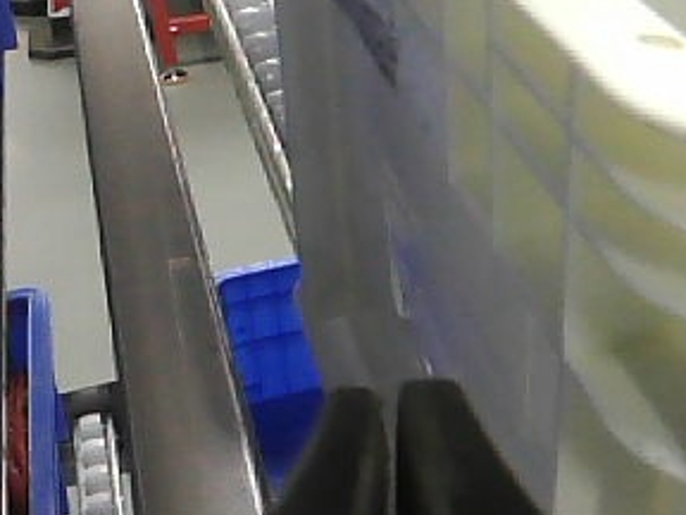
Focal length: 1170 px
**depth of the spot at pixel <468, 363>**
23.9 centimeters

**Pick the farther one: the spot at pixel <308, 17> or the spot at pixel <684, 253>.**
the spot at pixel <308, 17>

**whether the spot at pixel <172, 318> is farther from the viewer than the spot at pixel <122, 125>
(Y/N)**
N

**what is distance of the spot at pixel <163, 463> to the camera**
36.1 centimeters

